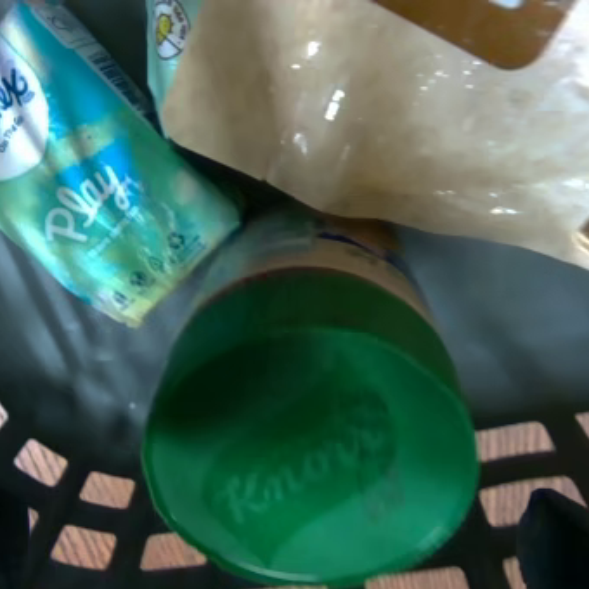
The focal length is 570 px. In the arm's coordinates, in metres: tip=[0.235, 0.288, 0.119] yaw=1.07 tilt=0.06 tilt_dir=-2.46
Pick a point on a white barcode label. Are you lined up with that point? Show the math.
White barcode label: at (87, 45)
Spot straight below the gripper: (268, 467)
Gap right in the picture ≈ -0.048 m
Gap up in the picture ≈ 0.073 m
Picture right, in the arm's axes = (cos(yaw), sin(yaw)) = (cos(1.07), sin(1.07)) = (0.480, 0.877)
Picture up, in the arm's axes = (-sin(yaw), cos(yaw)) = (-0.877, 0.480)
Move = gap right × picture right + gap up × picture up = -0.048 × (0.480, 0.877) + 0.073 × (-0.877, 0.480) = (-0.087, -0.007) m
Target = tip + move = (0.235, 0.288) + (-0.087, -0.007) = (0.148, 0.281) m
Distance to move = √((-0.087)² + (-0.007)²) = 0.087 m
Lined up (within 0.02 m)? 0.087 ≥ 0.02, so no
